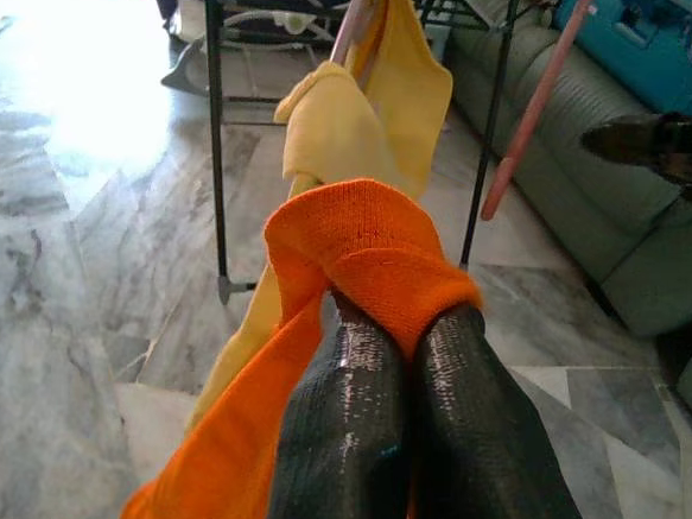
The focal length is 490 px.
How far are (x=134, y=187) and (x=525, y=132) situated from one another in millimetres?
1059

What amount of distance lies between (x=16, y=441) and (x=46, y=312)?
0.821 ft

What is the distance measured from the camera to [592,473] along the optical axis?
91.7cm

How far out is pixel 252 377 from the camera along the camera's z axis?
0.115 meters

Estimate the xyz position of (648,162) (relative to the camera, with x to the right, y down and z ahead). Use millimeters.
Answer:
(160, -52, 251)

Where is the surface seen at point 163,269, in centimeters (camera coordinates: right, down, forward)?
(-39.5, 2.1, 105.8)

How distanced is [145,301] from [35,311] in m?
0.197

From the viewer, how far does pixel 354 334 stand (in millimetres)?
69

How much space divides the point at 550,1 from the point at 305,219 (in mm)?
1558

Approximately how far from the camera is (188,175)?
4.169ft

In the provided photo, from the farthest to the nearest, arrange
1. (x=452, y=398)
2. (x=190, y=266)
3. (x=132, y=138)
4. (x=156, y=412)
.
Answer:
(x=132, y=138) → (x=190, y=266) → (x=156, y=412) → (x=452, y=398)

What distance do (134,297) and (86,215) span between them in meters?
0.273

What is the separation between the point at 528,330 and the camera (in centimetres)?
112.9

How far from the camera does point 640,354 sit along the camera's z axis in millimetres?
1141

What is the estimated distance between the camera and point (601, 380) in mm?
1069

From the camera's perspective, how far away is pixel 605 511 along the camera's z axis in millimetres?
873

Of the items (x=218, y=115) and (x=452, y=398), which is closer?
(x=452, y=398)

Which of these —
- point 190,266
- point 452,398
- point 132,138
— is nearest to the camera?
point 452,398

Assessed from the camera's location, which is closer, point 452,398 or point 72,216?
point 452,398

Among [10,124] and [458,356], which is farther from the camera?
[10,124]

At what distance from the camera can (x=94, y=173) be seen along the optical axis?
121.8cm

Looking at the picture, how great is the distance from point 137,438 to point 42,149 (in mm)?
837

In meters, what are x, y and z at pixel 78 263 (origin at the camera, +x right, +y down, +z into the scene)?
(-0.563, 0.008, 1.034)
